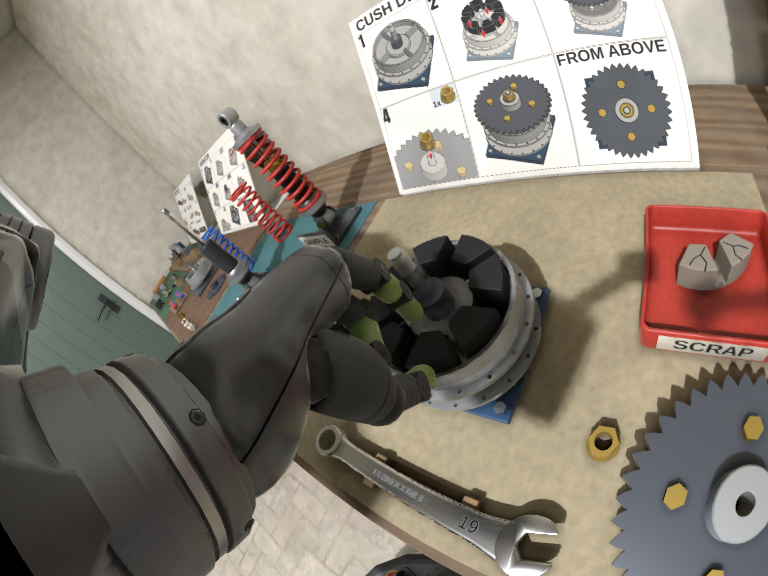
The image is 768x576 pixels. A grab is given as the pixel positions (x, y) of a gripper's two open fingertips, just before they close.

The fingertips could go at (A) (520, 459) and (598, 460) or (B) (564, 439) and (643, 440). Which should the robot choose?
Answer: B

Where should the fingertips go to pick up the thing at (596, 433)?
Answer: [[574, 445], [632, 441]]

